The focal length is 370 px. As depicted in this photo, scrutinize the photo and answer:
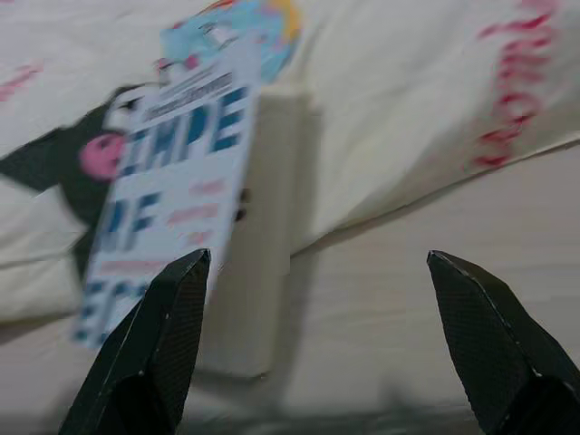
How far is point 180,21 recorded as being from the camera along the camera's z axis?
0.352m

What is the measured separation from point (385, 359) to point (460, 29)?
196 millimetres

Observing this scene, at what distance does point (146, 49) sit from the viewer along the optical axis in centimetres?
34.5

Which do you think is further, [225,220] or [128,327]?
[225,220]

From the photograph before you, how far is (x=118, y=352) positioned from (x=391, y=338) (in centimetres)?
16.3

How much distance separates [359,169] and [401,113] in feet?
0.139

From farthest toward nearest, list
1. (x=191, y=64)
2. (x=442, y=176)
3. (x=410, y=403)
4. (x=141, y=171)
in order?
(x=191, y=64)
(x=141, y=171)
(x=442, y=176)
(x=410, y=403)

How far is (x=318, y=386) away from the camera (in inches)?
7.95

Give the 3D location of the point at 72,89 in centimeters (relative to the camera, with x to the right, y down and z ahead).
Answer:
(-20.3, -11.9, 34.9)

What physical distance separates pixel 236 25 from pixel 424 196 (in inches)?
8.48

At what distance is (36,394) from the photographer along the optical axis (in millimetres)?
254

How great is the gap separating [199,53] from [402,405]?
29.8 centimetres

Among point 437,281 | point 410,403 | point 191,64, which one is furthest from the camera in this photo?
point 191,64

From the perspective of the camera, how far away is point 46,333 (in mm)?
269

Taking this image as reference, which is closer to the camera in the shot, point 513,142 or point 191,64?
point 513,142

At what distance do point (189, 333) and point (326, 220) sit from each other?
0.506 feet

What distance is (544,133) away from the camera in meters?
0.215

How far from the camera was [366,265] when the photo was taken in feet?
0.731

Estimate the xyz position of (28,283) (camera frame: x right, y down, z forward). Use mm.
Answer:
(-190, 48, 272)

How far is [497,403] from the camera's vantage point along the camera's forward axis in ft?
0.247

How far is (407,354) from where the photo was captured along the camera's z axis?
0.197 meters

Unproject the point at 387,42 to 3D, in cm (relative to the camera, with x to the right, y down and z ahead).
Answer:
(6.4, -11.4, 24.4)
